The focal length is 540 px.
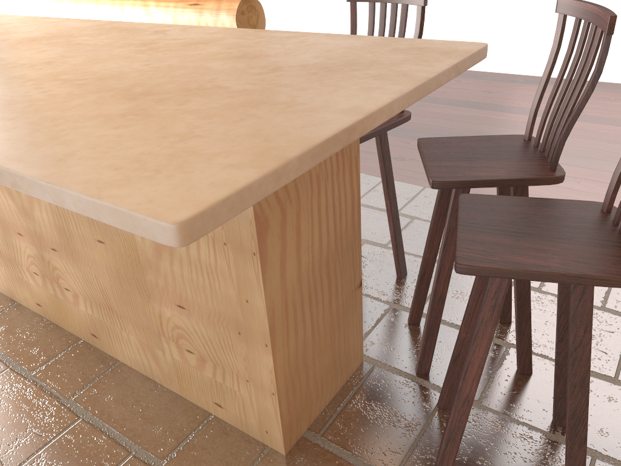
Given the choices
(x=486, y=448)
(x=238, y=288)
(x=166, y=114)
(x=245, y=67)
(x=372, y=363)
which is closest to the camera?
(x=166, y=114)

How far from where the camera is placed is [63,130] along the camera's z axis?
3.49 ft

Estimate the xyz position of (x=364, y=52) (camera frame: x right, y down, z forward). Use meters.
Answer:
(0.15, -0.50, 1.51)

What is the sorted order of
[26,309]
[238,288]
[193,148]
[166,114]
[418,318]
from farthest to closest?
[26,309]
[418,318]
[238,288]
[166,114]
[193,148]

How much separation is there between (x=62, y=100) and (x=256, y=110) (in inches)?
19.7

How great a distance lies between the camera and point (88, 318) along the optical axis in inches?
90.8

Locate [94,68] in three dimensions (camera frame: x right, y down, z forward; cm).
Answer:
(-62, -47, 154)

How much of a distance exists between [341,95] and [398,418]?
129 centimetres

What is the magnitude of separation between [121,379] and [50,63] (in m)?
1.26

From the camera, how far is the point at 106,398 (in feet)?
6.99

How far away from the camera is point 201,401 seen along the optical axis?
2042 millimetres

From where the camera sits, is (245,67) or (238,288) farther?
(238,288)

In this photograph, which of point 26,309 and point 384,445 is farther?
point 26,309

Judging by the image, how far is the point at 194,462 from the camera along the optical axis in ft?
6.07

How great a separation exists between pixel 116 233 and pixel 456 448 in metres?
1.31

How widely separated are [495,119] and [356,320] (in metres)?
3.24

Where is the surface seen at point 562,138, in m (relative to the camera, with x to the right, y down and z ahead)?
(0.77, -0.29, 1.64)

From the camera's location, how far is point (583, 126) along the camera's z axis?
439 centimetres

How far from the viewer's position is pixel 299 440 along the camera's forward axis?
190 centimetres

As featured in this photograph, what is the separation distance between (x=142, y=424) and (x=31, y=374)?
625mm

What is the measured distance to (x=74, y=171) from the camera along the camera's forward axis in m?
0.87

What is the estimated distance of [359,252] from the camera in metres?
1.95

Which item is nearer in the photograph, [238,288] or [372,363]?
[238,288]
